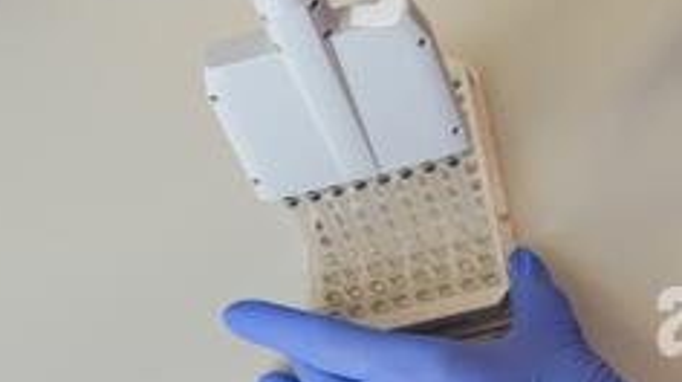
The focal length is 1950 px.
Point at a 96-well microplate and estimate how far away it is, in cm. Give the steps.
Pixel: (417, 238)
Endpoints: (333, 313), (495, 169)
Size in the image = sqrt((495 - 333)^2 + (313 - 169)^2) = 217 px
Real size ≈ 8.0 cm
Distance = focal length * real size / size in the image = 1950 * 8.0 / 217 = 71.9 cm
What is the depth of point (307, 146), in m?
0.708
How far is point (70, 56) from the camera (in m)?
0.837
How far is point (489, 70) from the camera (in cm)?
76.2
